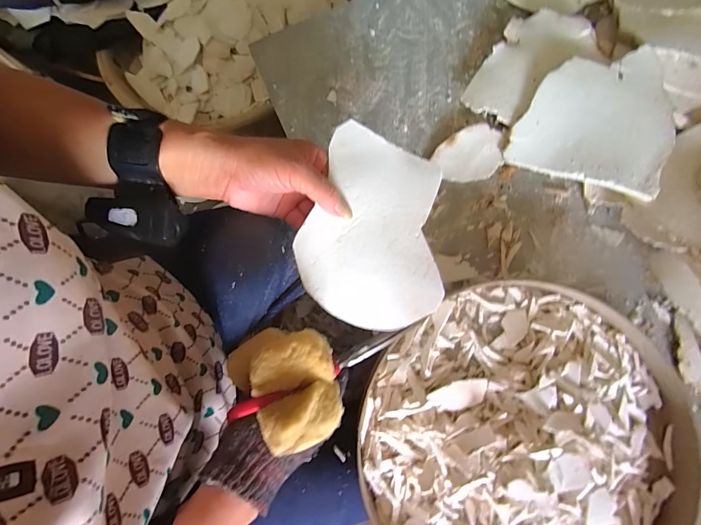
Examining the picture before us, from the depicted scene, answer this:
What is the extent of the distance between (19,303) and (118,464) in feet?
0.348

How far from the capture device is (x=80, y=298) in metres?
0.192

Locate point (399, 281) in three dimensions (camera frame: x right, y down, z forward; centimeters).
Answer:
(4.3, 1.7, 32.4)

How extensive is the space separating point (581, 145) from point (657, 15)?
7.37 inches

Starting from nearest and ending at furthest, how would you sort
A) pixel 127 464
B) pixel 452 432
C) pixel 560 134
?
pixel 127 464, pixel 452 432, pixel 560 134

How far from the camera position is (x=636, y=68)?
0.408 metres

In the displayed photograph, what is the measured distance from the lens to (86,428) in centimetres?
17.4

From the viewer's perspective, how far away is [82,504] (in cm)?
16.0

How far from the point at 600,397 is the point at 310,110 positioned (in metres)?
0.439

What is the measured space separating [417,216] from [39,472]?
0.969 feet

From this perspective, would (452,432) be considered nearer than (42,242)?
No

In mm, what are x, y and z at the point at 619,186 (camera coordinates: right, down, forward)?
(281, -80, 388)

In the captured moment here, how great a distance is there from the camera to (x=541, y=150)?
1.364 feet

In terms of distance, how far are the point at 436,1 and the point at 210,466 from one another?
0.572 metres

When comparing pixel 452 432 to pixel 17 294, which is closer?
pixel 17 294

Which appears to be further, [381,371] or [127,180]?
[381,371]

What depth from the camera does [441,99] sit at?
1.489 feet

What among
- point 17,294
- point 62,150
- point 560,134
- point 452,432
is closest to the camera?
point 17,294

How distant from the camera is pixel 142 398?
237 millimetres

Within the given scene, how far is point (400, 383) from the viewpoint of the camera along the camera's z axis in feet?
1.166

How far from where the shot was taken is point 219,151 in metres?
0.282

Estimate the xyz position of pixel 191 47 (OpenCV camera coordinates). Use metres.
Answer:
(-0.325, -0.442, 0.761)

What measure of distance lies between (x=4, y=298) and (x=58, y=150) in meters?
0.168
